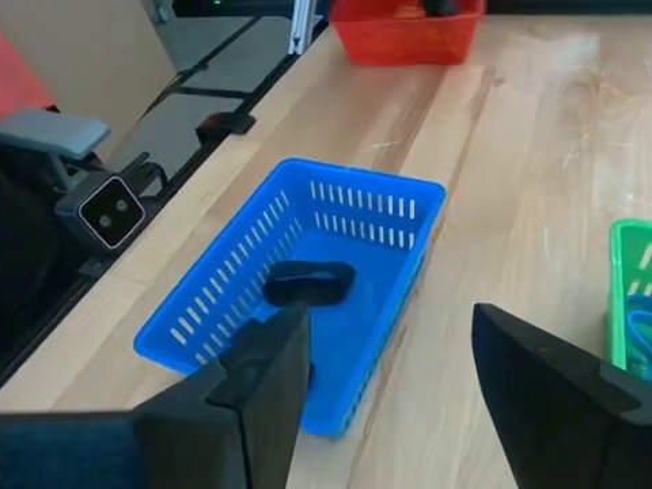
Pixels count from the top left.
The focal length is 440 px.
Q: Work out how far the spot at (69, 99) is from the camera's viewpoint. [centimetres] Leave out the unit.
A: 191.3
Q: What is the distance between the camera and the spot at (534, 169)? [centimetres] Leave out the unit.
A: 32.3
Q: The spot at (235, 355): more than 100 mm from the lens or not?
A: no
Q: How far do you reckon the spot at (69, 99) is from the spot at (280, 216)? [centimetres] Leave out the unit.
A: 202.2
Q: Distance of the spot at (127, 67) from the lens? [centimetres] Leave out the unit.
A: 220.4
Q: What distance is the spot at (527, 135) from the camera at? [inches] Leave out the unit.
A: 13.8
